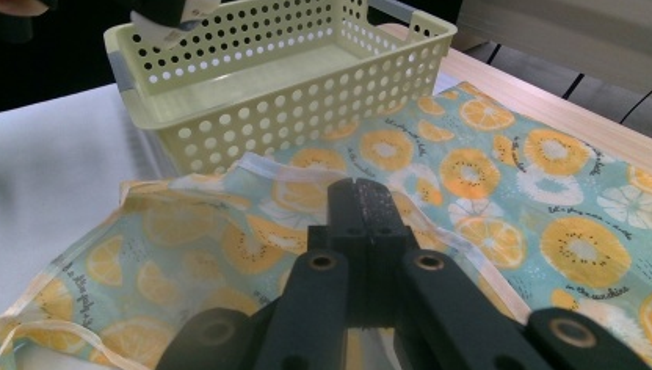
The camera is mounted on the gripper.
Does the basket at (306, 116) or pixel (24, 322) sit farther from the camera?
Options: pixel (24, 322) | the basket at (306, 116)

the basket at (306, 116)

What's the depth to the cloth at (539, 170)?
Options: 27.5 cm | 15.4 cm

27.5 cm

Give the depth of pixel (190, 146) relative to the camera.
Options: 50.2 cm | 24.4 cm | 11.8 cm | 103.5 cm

24.4 cm

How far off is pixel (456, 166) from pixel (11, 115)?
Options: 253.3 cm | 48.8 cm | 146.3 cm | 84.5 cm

48.8 cm

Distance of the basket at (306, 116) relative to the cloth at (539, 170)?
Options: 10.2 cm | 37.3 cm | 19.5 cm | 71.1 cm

19.5 cm

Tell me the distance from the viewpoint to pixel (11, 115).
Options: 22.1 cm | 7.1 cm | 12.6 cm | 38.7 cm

38.7 cm

